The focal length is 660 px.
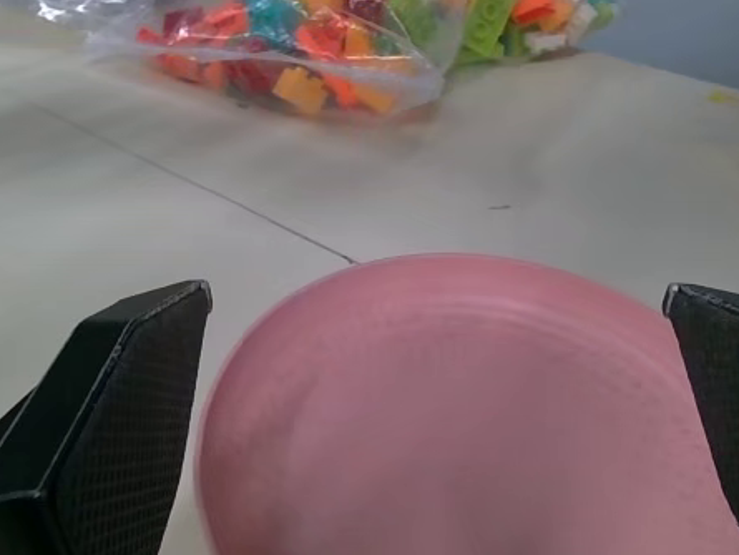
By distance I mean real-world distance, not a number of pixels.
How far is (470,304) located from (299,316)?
2.85 inches

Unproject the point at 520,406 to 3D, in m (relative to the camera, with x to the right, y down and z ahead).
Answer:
(0.057, 0.048, 0.249)

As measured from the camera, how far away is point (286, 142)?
16.31 inches

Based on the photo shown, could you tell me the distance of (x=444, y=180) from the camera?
0.394 m

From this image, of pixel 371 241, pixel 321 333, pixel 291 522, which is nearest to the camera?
pixel 291 522

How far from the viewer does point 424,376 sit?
0.832ft

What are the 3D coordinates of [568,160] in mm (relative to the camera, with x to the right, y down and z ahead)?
(129, -76, 429)

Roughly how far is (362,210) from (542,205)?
0.105m

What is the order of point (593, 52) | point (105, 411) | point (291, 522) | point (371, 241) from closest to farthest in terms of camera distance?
point (105, 411) < point (291, 522) < point (371, 241) < point (593, 52)

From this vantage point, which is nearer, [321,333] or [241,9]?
[321,333]

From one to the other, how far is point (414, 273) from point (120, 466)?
0.699ft

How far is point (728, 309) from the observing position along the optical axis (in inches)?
3.50

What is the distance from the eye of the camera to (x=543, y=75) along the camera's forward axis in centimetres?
54.0

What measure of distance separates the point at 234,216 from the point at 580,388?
0.194 metres

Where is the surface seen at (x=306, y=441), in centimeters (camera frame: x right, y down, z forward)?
(-2.2, 5.6, 22.6)

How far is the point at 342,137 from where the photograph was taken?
0.422m

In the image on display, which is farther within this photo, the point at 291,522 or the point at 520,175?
the point at 520,175

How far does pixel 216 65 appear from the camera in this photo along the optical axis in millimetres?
453

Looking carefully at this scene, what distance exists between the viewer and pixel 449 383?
0.253m

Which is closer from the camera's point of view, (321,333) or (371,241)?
(321,333)

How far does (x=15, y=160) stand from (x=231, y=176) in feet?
0.430

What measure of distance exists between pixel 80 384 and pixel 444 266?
0.220 m

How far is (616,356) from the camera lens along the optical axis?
0.855ft
